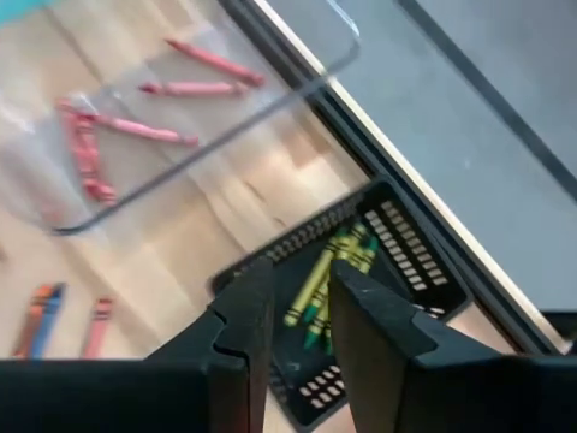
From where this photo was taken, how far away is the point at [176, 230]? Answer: 12.1 inches
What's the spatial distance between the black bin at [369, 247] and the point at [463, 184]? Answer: 46.3 inches
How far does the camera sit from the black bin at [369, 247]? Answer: 12.8 inches
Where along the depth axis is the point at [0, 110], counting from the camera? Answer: 12.0 inches
